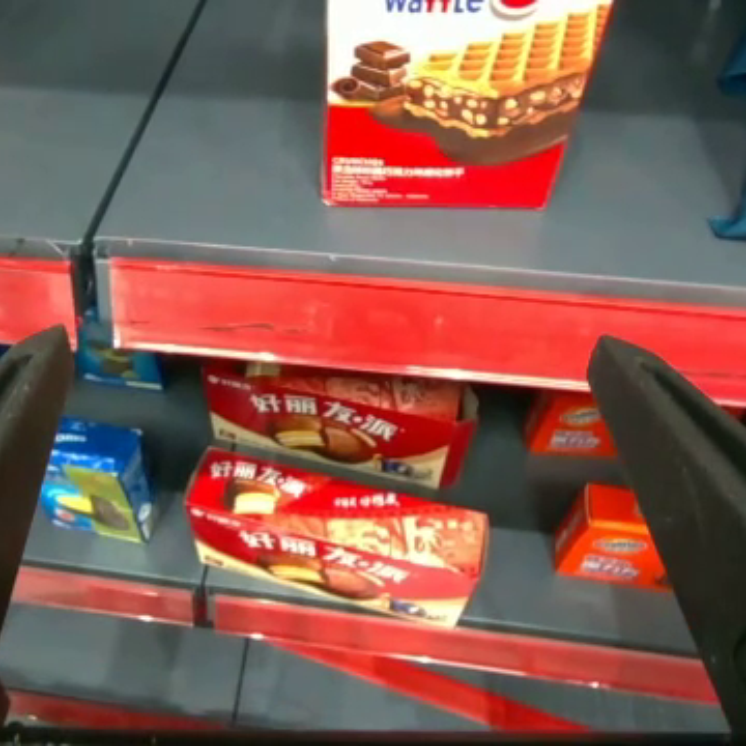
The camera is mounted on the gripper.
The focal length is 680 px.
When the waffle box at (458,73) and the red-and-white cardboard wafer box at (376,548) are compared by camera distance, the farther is the red-and-white cardboard wafer box.
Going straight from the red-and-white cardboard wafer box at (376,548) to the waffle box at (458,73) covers 0.36 metres.
